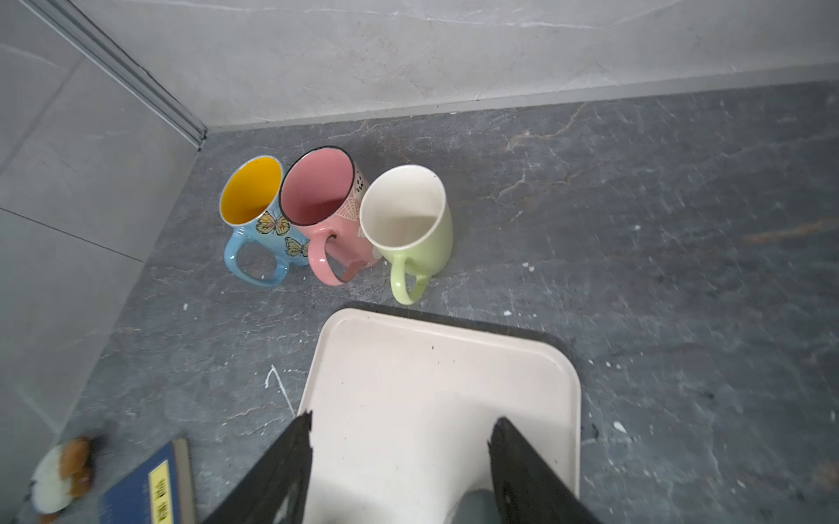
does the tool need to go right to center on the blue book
nope
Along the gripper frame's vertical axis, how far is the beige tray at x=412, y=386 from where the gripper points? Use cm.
The TCP, moving up or down in the gripper frame to center on the beige tray at x=412, y=386, needs to go 15.7 cm down.
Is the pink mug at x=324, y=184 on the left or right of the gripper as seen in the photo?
Left!
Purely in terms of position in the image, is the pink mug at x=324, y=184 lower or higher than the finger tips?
The pink mug at x=324, y=184 is higher in the image.
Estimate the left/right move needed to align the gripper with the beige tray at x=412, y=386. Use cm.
0.7 cm right to line up with the beige tray.
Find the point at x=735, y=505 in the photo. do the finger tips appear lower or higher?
The finger tips are higher in the photo.
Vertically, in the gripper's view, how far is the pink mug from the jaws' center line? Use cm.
Approximately 1.3 cm up.
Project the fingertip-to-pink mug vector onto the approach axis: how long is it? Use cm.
27.2 cm in the pointing direction.
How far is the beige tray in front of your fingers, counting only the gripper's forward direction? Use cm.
Estimated 15.8 cm.
